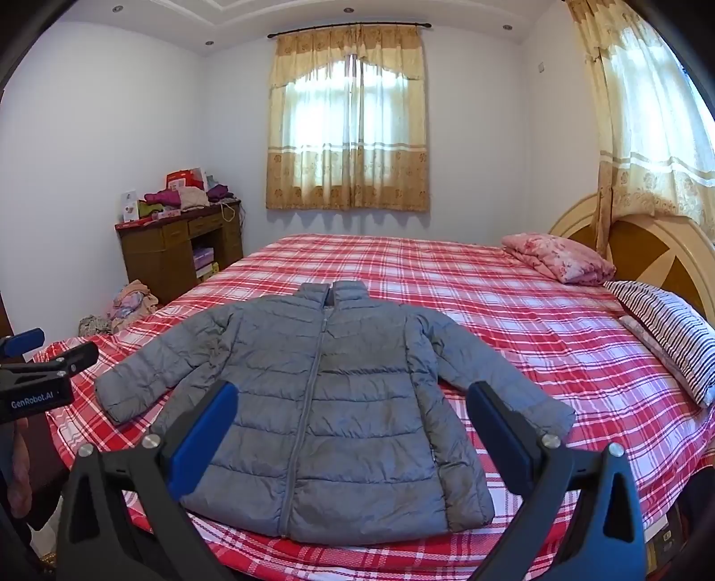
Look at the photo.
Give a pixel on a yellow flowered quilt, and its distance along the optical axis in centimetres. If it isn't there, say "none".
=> none
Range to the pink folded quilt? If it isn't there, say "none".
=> 98.9cm
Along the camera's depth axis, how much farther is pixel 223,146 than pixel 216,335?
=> 171.8cm
